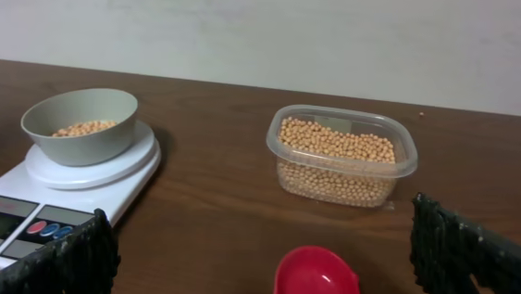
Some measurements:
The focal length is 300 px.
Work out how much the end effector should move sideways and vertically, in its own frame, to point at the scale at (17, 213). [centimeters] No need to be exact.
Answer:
The in-plane displacement from the gripper axis to the scale at (17, 213) amounts to 23 cm left and 12 cm down.
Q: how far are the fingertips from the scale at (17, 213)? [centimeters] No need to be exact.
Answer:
The fingertips are 31 cm from the scale at (17, 213).
